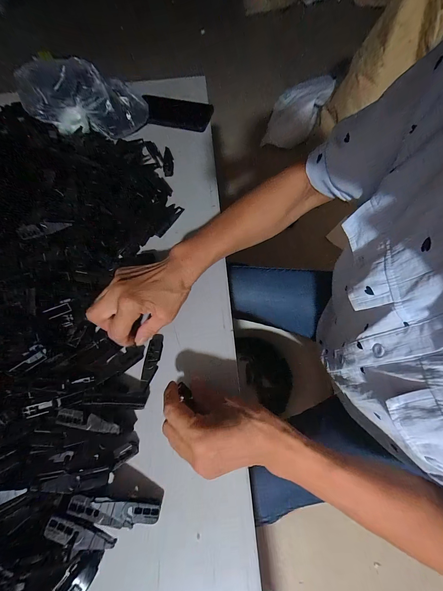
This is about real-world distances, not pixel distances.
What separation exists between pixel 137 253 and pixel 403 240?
33.4 cm

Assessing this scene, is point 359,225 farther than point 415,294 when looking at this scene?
Yes

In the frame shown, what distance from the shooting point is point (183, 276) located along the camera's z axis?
283 millimetres

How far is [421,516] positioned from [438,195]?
26.9cm

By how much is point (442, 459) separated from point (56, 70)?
67.3cm

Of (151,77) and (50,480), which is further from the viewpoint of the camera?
(151,77)

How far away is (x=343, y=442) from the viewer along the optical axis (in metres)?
0.36

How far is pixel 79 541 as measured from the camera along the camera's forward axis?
0.740 ft

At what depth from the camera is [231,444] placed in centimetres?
21.2

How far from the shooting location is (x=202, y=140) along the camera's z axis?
48.4 centimetres

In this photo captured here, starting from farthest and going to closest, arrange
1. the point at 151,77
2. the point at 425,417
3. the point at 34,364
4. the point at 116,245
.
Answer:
the point at 151,77, the point at 116,245, the point at 34,364, the point at 425,417

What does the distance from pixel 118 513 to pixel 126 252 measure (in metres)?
0.31

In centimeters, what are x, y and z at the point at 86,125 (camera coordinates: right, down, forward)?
(-24.6, -31.0, 43.9)

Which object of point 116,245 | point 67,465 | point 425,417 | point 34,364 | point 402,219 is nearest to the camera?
point 425,417

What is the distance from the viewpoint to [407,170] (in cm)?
20.7

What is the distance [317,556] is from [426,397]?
2.530 feet

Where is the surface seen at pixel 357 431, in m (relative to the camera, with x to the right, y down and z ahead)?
(0.209, 0.209, 0.369)

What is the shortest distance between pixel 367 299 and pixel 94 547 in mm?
352

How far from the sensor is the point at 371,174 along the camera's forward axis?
0.24 meters

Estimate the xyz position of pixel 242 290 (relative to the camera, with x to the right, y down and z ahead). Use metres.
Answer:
(0.038, -0.009, 0.438)

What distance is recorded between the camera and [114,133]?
0.46 m

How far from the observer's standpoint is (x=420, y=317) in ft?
0.68

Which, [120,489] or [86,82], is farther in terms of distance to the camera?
[86,82]
